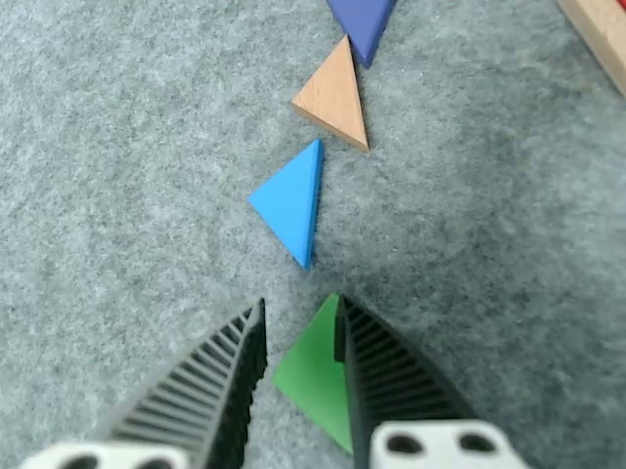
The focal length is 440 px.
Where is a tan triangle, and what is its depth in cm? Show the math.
Pixel: (329, 102)
Edge pixels: (294, 104), (358, 93)
Apparent span = √((358 - 294)² + (104 - 93)²) = 65 px
Physical span ≈ 2.5 cm
Distance from the camera = focal length × physical span / apparent span = 440 × 2.5 / 65 = 16.9 cm
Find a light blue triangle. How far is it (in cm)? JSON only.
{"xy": [286, 200], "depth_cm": 16.2}
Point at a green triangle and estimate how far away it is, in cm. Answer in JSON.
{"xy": [309, 376], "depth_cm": 14.0}
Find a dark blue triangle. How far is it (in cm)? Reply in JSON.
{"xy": [362, 19], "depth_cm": 17.0}
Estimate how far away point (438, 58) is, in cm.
16.2
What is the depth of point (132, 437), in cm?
7.9
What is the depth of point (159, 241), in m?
0.183
